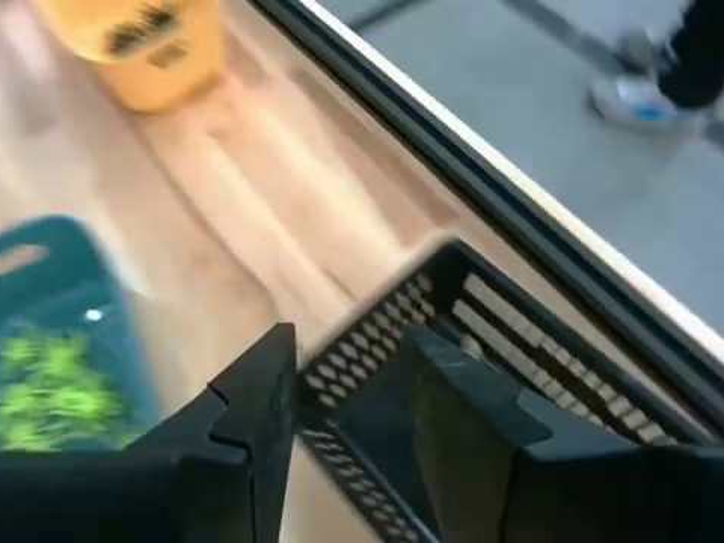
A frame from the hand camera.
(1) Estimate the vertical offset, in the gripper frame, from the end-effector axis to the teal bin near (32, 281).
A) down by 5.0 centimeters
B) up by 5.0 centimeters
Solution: A)
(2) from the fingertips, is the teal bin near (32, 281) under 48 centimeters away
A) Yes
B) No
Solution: A)
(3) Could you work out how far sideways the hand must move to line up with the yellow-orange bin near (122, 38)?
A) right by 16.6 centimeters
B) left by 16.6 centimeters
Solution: B)
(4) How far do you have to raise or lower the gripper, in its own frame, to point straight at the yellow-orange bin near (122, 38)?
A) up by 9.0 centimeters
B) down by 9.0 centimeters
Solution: A)
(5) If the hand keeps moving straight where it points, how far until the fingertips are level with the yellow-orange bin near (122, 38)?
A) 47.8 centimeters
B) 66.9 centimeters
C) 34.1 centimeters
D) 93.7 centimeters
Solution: C)
